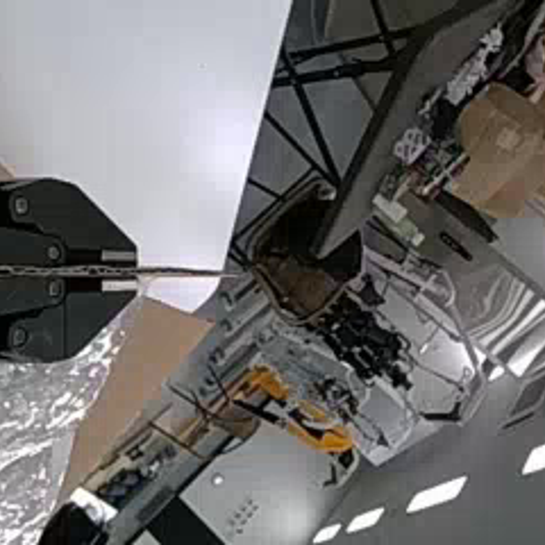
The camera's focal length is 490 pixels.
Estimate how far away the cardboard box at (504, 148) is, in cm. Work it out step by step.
Physical span ≈ 36.0 cm
Endpoints: (470, 201), (534, 104)
Span in the image = √((534 − 470)² + (201 − 104)²) = 116 px
Distance from the camera = focal length × physical span / span in the image = 490 × 36.0 / 116 = 152.1 cm
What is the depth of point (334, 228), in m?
1.38
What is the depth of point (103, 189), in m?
0.36
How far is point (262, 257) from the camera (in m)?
2.13
